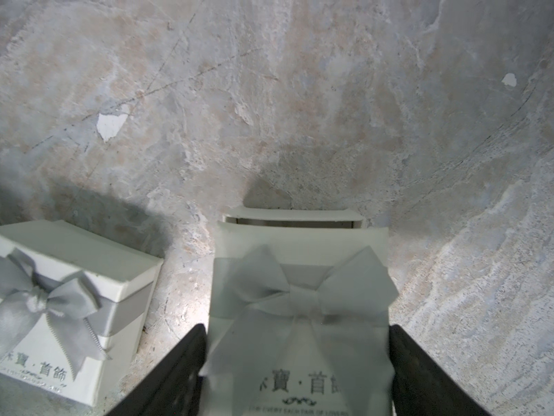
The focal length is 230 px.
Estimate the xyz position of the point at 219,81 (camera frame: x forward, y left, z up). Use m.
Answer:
(0.150, 0.036, 0.074)

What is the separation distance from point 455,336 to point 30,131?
31.2 cm

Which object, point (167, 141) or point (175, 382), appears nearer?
point (175, 382)

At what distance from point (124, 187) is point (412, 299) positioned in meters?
0.207

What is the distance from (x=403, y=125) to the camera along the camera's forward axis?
0.471 ft

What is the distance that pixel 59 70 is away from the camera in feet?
0.515

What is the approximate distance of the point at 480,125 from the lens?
14.0 centimetres

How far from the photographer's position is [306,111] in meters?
0.148

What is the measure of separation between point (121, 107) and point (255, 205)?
0.104 m

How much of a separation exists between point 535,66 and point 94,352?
0.301 meters

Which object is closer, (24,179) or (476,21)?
(476,21)

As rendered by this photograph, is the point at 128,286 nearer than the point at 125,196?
Yes

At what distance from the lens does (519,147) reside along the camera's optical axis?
139mm

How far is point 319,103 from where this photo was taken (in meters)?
0.146

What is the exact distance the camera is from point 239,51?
0.147 meters

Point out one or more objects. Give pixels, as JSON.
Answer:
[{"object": "grey satin bow", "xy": [300, 285]}]

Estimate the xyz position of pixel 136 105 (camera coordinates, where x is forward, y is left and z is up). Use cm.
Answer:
(15.5, 8.9, 6.1)

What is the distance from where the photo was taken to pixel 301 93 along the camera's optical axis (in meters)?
0.147
